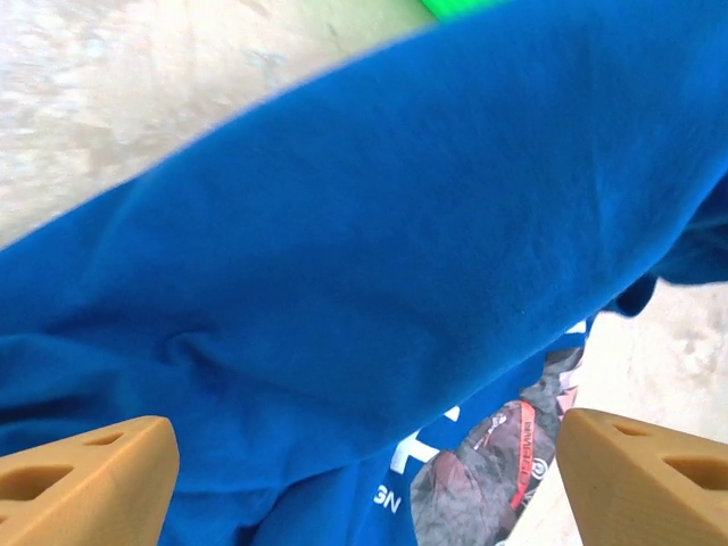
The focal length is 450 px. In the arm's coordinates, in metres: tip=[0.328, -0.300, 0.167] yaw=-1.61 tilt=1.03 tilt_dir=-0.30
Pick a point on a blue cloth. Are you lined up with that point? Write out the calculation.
Blue cloth: at (365, 250)
Going straight down, the gripper lands at: (260, 474)
Gap right in the image ≈ 0.010 m
Gap up in the image ≈ 0.059 m
Image right, in the arm's axes = (cos(yaw), sin(yaw)) = (cos(-1.61), sin(-1.61)) = (-0.039, -0.999)
Image up, in the arm's axes = (-sin(yaw), cos(yaw)) = (0.999, -0.039)
Move = gap right × image right + gap up × image up = 0.010 × (-0.039, -0.999) + 0.059 × (0.999, -0.039) = (0.059, -0.012) m
Target = tip + move = (0.328, -0.300) + (0.059, -0.012) = (0.387, -0.312) m
Distance to move = √(0.059² + (-0.012)²) = 0.060 m
Lined up (within 0.02 m)? 0.060 ≥ 0.02, so no
